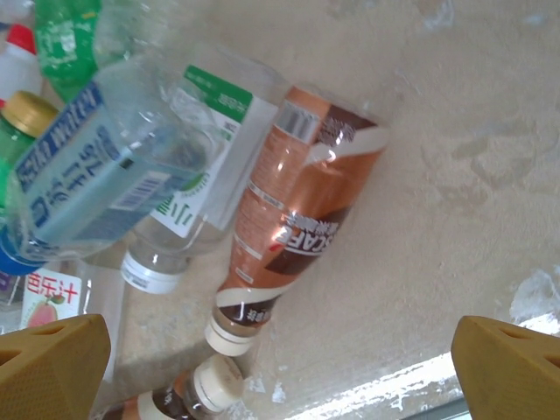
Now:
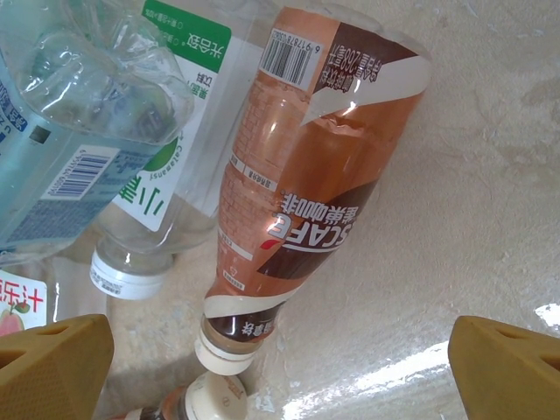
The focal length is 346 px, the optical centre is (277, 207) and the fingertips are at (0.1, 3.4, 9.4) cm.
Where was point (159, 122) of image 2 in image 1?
[201, 157]
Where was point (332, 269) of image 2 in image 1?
[316, 274]
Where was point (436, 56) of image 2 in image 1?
[396, 120]
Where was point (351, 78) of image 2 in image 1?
[336, 138]
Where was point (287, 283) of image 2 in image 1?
[285, 279]
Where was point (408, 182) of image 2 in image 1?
[374, 208]
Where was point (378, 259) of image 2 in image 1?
[351, 265]
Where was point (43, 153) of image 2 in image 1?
[124, 176]
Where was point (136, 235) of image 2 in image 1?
[167, 240]
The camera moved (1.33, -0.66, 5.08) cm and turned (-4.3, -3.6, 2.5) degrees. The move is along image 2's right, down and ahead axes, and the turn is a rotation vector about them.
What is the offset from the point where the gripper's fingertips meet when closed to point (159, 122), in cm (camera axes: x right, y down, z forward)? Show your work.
In image 1: (201, 157)
Lens distortion: small
Without the rotation = (201, 157) rotated by (4.3, 3.6, -2.5) degrees = (220, 134)
Disparity in x = 220 - 159 = 61 px
Pixels from centre = 220 - 277 = -57 px
Depth = (focal length * move right - pixels from centre * move ahead) / disparity = (346 * 1.33 - (-57) * 5.08) / 61 = (460.18 - (-289.56)) / 61 = 749.74 / 61 = 12.3 cm
Right of the camera = (x - centre x) * depth / focal length = (159 - 277) * 12.3 / 346 = -4.2 cm
Down from the camera = (y - centre y) * depth / focal length = (122 - 207) * 12.3 / 346 = -3.0 cm
Offset = (right, down, depth) - fingertips = (-4.2, -3.0, 12.3) - (0.1, 3.4, 9.4) = (-4.3, -6.4, 2.9) cm
Between the fingers? no
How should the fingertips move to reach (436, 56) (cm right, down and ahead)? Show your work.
In image 1: (396, 120)
Lens distortion: small
Without the rotation = (396, 120) rotated by (4.3, 3.6, -2.5) degrees = (419, 83)
Disparity in y = 83 - 56 = 27 px
Pixels from centre = 83 - 207 = -124 px
Depth = (focal length * move down - pixels from centre * move ahead) / disparity = (346 * (-0.66) - (-124) * 5.08) / 27 = (-228.36 - (-629.92)) / 27 = 401.56 / 27 = 14.9 cm
Right of the camera = (x - centre x) * depth / focal length = (436 - 277) * 14.9 / 346 = 6.8 cm
Down from the camera = (y - centre y) * depth / focal length = (56 - 207) * 14.9 / 346 = -6.5 cm
Offset = (right, down, depth) - fingertips = (6.8, -6.5, 14.9) - (0.1, 3.4, 9.4) = (6.7, -9.9, 5.5) cm
Between the fingers? no
